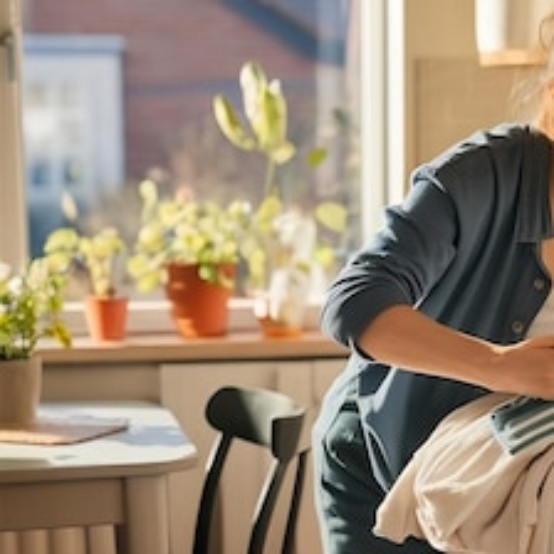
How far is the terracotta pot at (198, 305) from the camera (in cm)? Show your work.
Edges: (195, 265), (195, 339)
True size ≈ 16.3 cm
Size in the image = 339 - 265 = 74 px
Focal length ≈ 1810 px
Depth = focal length × true size / size in the image = 1810 × 16.3 / 74 = 398.7 cm
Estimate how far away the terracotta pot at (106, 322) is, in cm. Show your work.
Edges: (106, 295), (106, 343)
True size ≈ 10.3 cm
Size in the image = 343 - 295 = 48 px
Depth = focal length × true size / size in the image = 1810 × 10.3 / 48 = 388.4 cm
